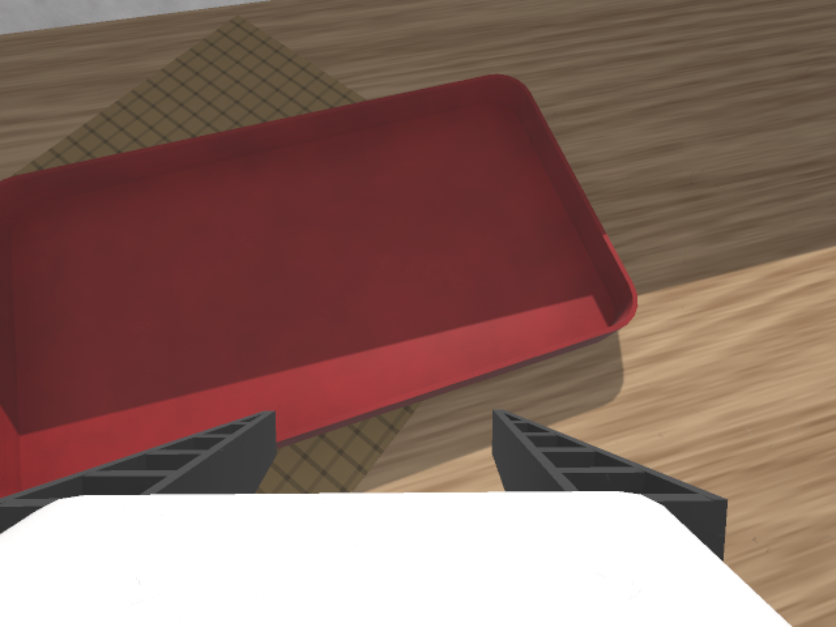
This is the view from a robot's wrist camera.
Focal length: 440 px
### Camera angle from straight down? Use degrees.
20

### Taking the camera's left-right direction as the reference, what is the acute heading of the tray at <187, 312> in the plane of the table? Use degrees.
19

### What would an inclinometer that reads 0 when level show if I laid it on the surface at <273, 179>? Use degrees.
0

